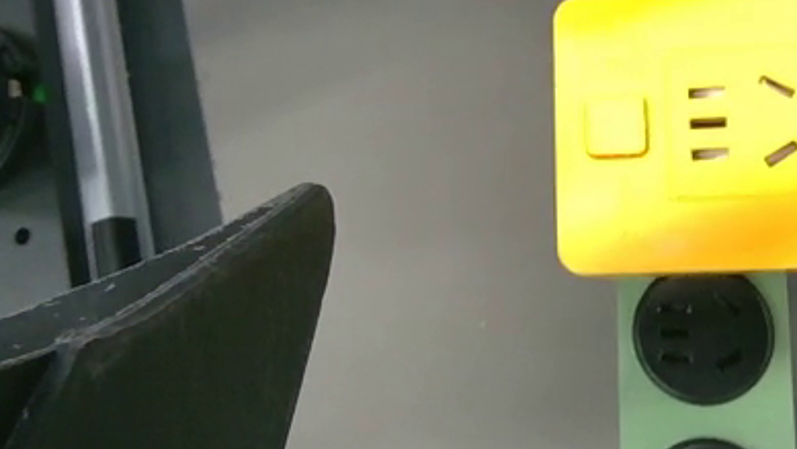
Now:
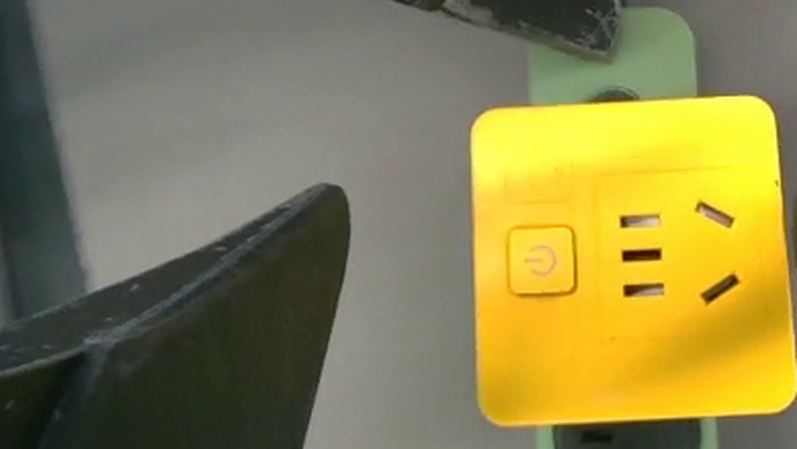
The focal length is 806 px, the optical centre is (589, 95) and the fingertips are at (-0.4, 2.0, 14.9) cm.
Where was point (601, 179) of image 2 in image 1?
[671, 55]
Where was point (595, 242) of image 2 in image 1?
[665, 111]
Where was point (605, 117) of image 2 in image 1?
[675, 1]
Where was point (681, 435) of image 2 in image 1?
[753, 334]
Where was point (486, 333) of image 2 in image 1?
[565, 189]
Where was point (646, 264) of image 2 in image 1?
[712, 131]
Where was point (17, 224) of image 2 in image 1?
[159, 158]
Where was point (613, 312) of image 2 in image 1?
[681, 173]
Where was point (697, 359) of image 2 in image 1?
[761, 217]
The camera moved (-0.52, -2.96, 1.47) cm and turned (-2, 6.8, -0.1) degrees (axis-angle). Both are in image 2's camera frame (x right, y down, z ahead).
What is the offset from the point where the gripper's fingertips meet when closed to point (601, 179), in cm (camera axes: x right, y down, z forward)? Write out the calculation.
In image 1: (671, 55)
Lens distortion: small
With the camera's turn undone = (671, 55) rotated by (2, -6.8, 0.1) degrees = (575, 27)
Shift in y = 27 - 179 = -152 px
Pixels from centre = 27 - 95 = -68 px
Depth = (focal length * move down - pixels from centre * move ahead) / shift = (806 * (-2.96) - (-68) * 1.47) / (-152) = (-2385.76 - (-99.96)) / (-152) = -2285.8 / (-152) = 15.0 cm
Right of the camera = (x - centre x) * depth / focal length = (601 - 589) * 15.0 / 806 = 0.2 cm
Down from the camera = (y - centre y) * depth / focal length = (179 - 95) * 15.0 / 806 = 1.6 cm
From the fingertips = (right, down, depth) - fingertips = (0.2, 1.6, 15.0) - (-0.4, 2.0, 14.9) = (0.6, -0.4, 0.1) cm
If I closed now, would that point be between the fingertips? yes
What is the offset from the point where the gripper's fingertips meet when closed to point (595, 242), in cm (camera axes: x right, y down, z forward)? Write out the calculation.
In image 1: (665, 111)
Lens distortion: small
With the camera's turn undone = (665, 111) rotated by (2, -6.8, 0.1) degrees = (569, 83)
Shift in y = 83 - 242 = -159 px
Pixels from centre = 83 - 95 = -12 px
Depth = (focal length * move down - pixels from centre * move ahead) / shift = (806 * (-2.96) - (-12) * 1.47) / (-159) = (-2385.76 - (-17.64)) / (-159) = -2368.12 / (-159) = 14.9 cm
Right of the camera = (x - centre x) * depth / focal length = (595 - 589) * 14.9 / 806 = 0.1 cm
Down from the camera = (y - centre y) * depth / focal length = (242 - 95) * 14.9 / 806 = 2.7 cm
From the fingertips = (right, down, depth) - fingertips = (0.1, 2.7, 14.9) - (-0.4, 2.0, 14.9) = (0.5, 0.7, 0.0) cm
If I closed now, would that point be between the fingertips? yes
